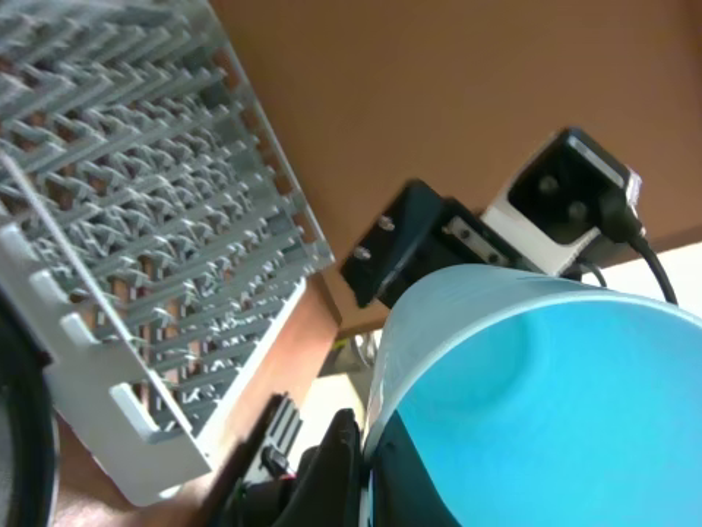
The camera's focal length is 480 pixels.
Query: Report the depth value at pixel (231, 369). In millimetres, please.
Result: 586 mm
Query: Report the depth value at pixel (35, 333). In millimetres, please.
Result: 398 mm
Query: Report the depth value at pixel (530, 480). In millimetres, please.
Result: 141 mm
Query: Report the depth value at pixel (514, 192). In millimetres, please.
Result: 251 mm
Query: Report the depth value at pixel (316, 57). In millimetres, please.
Result: 809 mm
